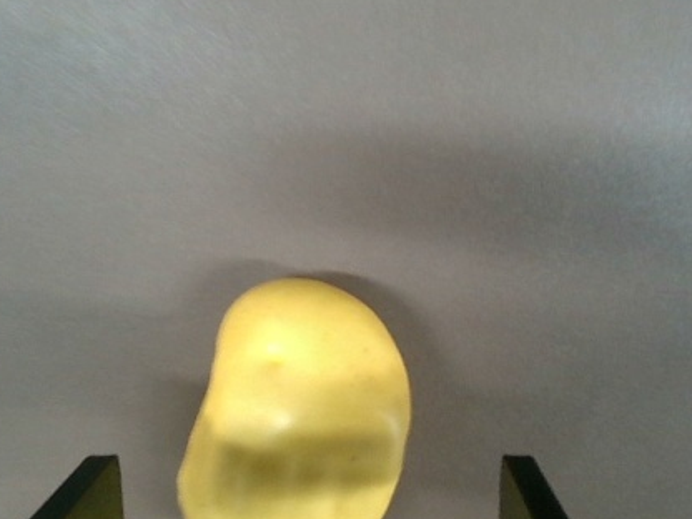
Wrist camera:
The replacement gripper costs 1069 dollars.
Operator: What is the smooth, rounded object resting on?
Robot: A plain grey surface.
Operator: Need depth of the spot at pixel (488, 479) from the camera. Answer in mm. Tell me briefly.
Robot: Approximately 201 mm.
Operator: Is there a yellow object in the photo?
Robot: Yes, there is.
Operator: is the spot at pixel (243, 481) behind the spot at pixel (652, 391) depth-wise
True or false?
Robot: False
Operator: The yellow-orange potato seen at (298, 430) — depth in mm? Tell me briefly.
Robot: Approximately 163 mm.
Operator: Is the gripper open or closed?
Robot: It is open.
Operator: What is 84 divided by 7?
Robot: 12
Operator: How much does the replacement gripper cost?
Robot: 1069 dollars
Operator: How far does the spot at pixel (667, 132) lie from the point of view of this shot in mm? Tell me briefly.
Robot: Approximately 178 mm.
